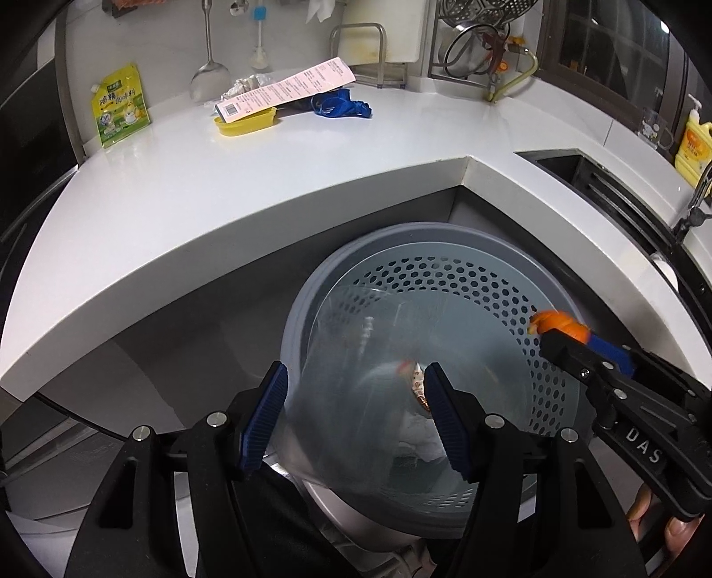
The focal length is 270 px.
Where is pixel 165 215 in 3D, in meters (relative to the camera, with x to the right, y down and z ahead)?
(-0.132, -0.057, 0.149)

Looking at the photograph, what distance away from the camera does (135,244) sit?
13.1cm

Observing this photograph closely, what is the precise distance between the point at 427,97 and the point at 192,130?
0.460m

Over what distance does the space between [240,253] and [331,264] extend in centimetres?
7.7

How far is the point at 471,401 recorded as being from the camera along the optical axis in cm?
8.8

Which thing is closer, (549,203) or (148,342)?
(148,342)

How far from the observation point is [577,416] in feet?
0.519

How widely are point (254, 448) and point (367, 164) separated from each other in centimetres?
19.6

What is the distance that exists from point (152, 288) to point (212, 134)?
23.8 centimetres

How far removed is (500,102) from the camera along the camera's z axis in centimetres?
57.6

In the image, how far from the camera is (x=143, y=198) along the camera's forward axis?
0.166 m

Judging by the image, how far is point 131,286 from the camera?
12.1cm

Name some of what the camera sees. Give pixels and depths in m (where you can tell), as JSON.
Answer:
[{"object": "green-yellow pouch", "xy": [120, 111]}, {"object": "yellow dish", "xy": [245, 122], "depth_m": 0.236}, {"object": "grey perforated bin", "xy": [401, 231], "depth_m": 0.243}, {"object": "blue bag", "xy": [341, 107], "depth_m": 0.271}, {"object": "clear plastic cup", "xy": [370, 400]}, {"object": "long receipt", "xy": [289, 89], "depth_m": 0.273}]

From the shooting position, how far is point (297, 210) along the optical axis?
0.548 ft

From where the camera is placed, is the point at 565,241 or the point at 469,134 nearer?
the point at 565,241

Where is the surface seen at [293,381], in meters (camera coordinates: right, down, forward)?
(-0.038, 0.052, 0.159)

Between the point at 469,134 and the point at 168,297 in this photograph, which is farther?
the point at 469,134

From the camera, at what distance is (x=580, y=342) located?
0.110 metres
